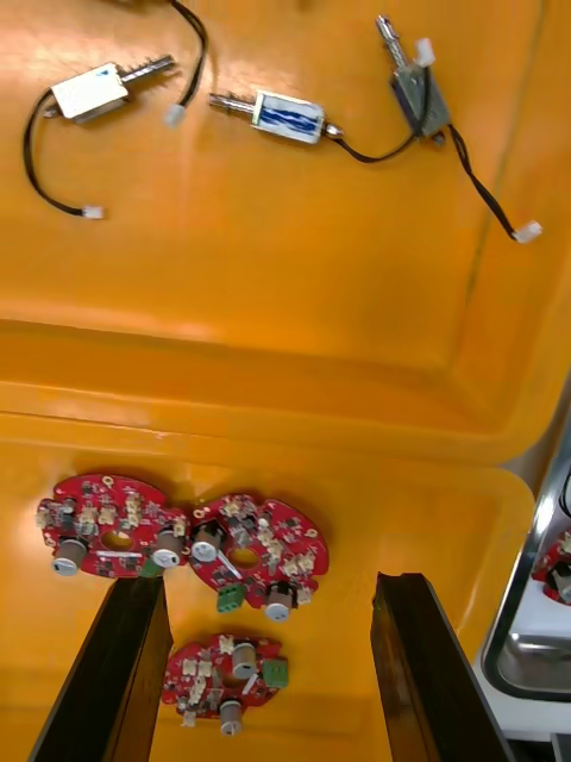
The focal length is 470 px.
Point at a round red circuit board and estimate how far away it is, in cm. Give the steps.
Location: (119, 525)
Endpoints: (38, 522), (189, 529)
Size in the image = √((189 - 38)² + (529 - 522)²) = 151 px
True size ≈ 8.7 cm
Distance from the camera = focal length · true size / size in the image = 470 · 8.7 / 151 = 27.1 cm
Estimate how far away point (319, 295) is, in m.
0.243
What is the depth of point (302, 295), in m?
0.243
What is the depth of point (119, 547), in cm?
28.6
